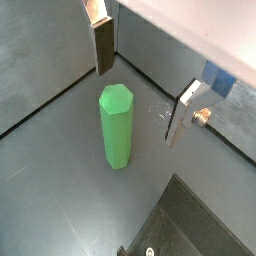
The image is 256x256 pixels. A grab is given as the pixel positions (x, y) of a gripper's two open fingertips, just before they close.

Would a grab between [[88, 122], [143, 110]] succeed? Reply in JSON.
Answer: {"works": true}

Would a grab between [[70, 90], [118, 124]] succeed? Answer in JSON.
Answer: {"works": false, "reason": "finger_hits_object"}

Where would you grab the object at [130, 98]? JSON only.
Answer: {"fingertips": [[93, 122], [141, 118]]}

